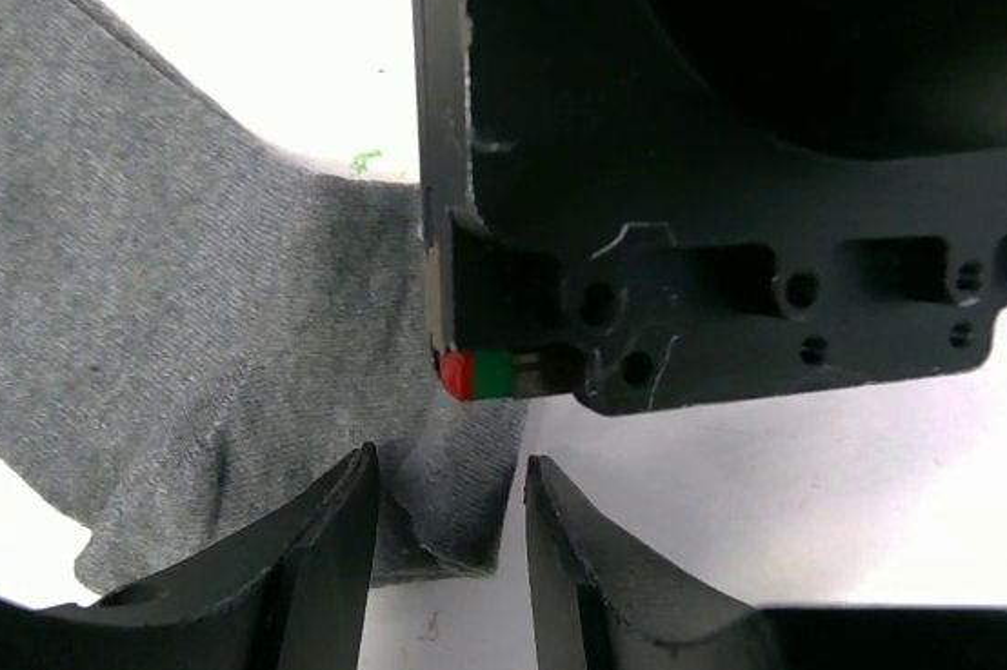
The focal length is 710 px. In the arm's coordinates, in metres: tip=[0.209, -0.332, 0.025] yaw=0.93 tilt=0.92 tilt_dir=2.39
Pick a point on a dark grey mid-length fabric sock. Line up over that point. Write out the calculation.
Dark grey mid-length fabric sock: at (168, 315)
Where the gripper would land: (447, 464)
Offset right in the image: about -0.061 m
Offset up in the image: about 0.032 m
Image right, in the arm's axes = (cos(yaw), sin(yaw)) = (cos(0.93), sin(0.93)) = (0.598, 0.802)
Image up, in the arm's axes = (-sin(yaw), cos(yaw)) = (-0.802, 0.598)
Move = offset right * image right + offset up * image up = -0.061 * (0.598, 0.802) + 0.032 * (-0.802, 0.598) = (-0.062, -0.030) m
New position = tip + move = (0.209, -0.332) + (-0.062, -0.030) = (0.147, -0.362) m
Distance to move = sqrt((-0.062)^2 + (-0.030)^2) = 0.069 m
Lined up already (within 0.02 m)? 0.069 >= 0.02, so no
